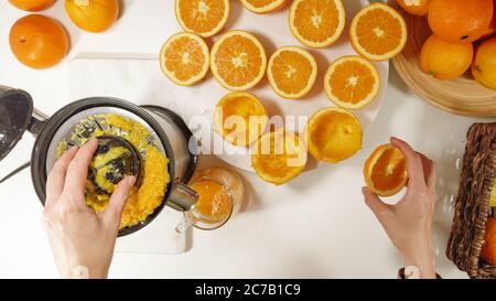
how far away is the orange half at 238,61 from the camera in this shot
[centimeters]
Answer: 90.4 cm
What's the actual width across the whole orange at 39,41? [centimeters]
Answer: 8.0 cm
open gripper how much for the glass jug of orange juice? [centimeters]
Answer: 7.3 cm
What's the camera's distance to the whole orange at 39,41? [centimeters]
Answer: 93.1 cm
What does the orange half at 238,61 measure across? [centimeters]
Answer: 7.5 cm
